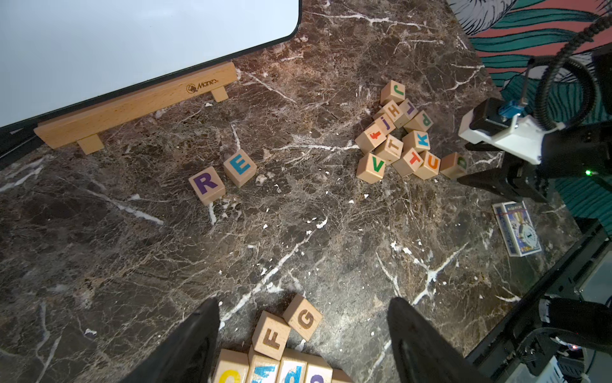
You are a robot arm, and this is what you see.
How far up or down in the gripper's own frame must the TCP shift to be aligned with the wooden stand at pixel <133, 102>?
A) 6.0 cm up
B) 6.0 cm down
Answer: A
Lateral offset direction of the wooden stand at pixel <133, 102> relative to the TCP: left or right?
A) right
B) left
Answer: B
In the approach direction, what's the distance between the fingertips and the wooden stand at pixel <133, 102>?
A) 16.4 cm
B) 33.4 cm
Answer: A
